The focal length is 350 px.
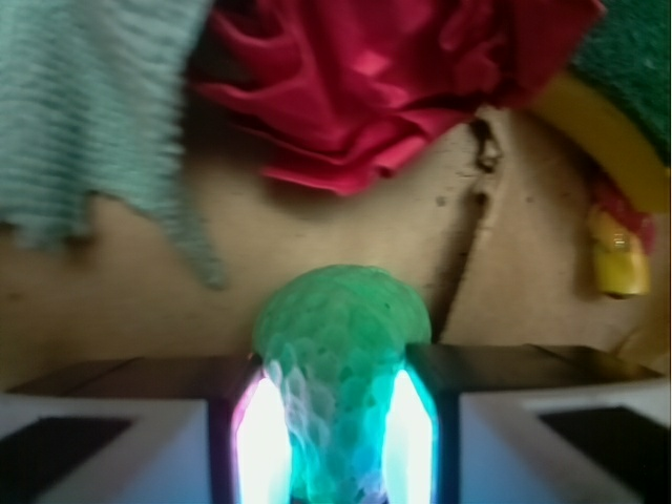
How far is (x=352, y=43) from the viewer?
4.7cm

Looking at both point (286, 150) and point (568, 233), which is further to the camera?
point (568, 233)

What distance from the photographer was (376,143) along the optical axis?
0.200ft

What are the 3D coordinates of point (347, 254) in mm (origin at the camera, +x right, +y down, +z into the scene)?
(7, 0, 85)

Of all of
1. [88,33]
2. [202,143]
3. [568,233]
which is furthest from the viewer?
[568,233]

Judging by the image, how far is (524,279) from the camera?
3.79 inches

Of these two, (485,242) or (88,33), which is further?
(485,242)

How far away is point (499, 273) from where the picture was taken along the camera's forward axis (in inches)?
3.70

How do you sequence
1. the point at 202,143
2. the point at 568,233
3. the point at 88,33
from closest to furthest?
1. the point at 88,33
2. the point at 202,143
3. the point at 568,233

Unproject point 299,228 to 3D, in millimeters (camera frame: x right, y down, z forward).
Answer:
(-5, -7, 83)

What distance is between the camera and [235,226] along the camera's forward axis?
0.079m

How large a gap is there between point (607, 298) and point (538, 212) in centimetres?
3.9

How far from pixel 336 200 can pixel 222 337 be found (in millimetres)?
42

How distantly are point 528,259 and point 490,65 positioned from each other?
6.8 centimetres

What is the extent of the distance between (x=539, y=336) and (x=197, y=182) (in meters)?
0.101

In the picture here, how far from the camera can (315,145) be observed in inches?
2.43

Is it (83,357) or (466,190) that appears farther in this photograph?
(466,190)

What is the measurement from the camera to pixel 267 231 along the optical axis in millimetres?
81

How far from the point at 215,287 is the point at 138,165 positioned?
0.099 ft

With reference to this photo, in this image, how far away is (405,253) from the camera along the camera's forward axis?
8.9 cm

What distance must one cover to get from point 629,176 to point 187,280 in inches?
4.27

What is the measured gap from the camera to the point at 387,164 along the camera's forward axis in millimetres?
62

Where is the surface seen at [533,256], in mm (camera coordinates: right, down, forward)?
(62, 0, 97)
